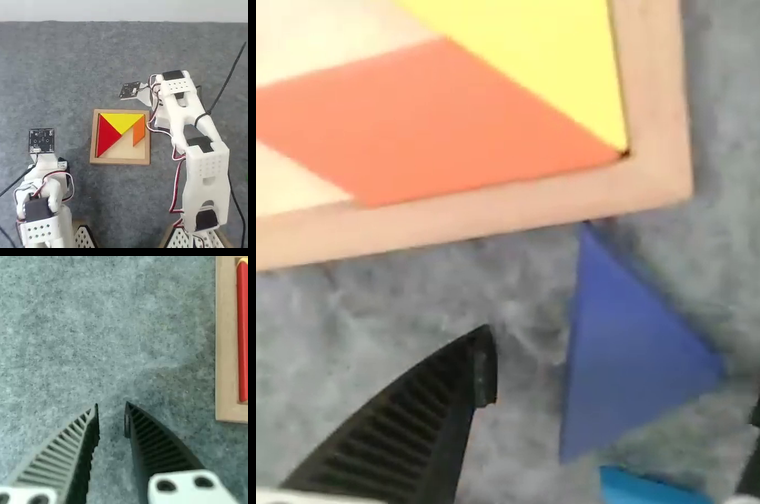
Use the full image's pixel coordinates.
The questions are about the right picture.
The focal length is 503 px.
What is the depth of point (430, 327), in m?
0.13
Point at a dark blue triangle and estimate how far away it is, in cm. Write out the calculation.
Location: (632, 353)
Opposite edges: (570, 342), (718, 356)
Apparent size = √((718 − 570)² + (356 − 342)²) = 149 px
Real size ≈ 3.3 cm
Depth = focal length × real size / apparent size = 503 × 3.3 / 149 = 11.1 cm
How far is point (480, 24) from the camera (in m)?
0.08
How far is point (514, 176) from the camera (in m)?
0.10
